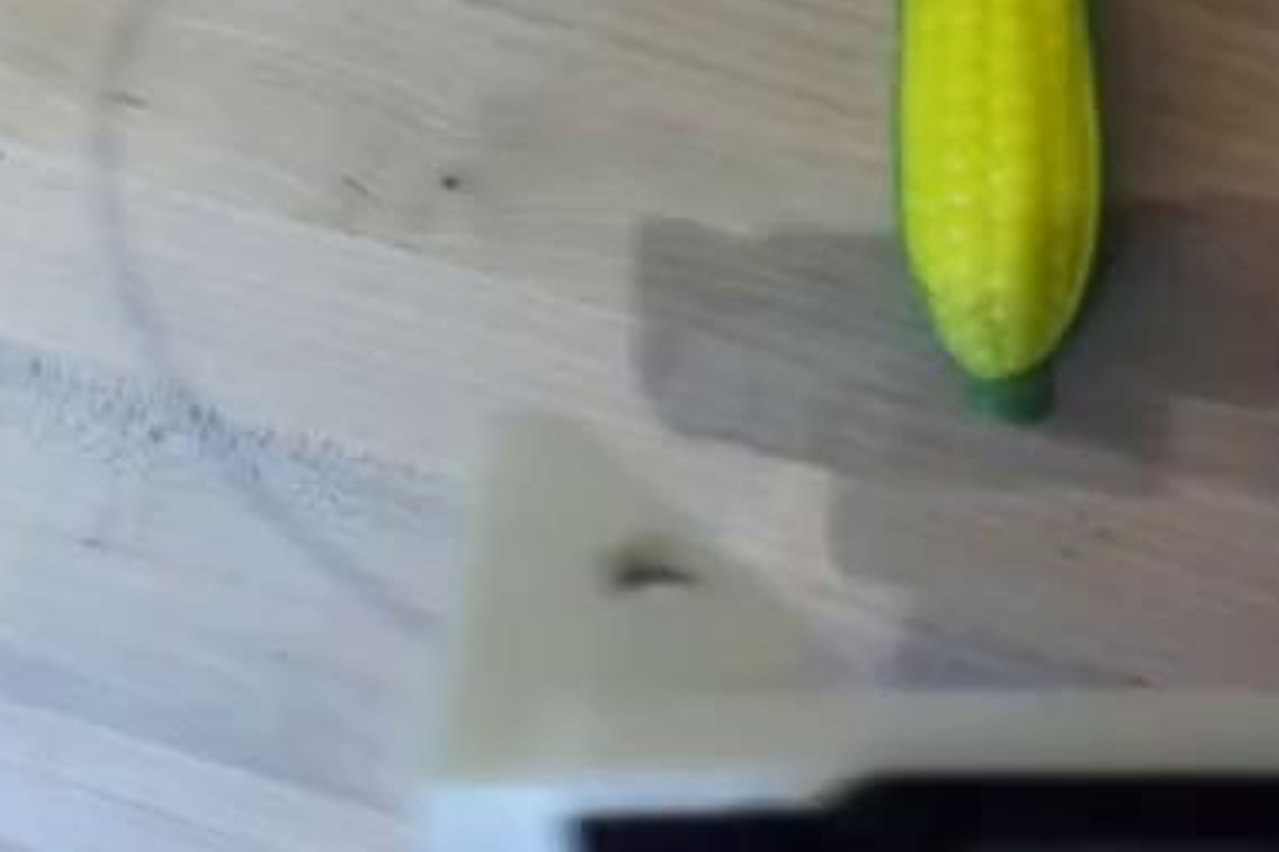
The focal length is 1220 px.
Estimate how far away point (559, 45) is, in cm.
22.8
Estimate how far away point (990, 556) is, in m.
0.24
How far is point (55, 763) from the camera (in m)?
0.30
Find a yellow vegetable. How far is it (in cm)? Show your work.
Position in the image: (1003, 128)
Edge pixels: (899, 120), (1097, 120)
Size in pixels = 1097 - 899 = 198 px
Actual size ≈ 3.1 cm
Distance = focal length × actual size / size in pixels = 1220 × 3.1 / 198 = 19.1 cm
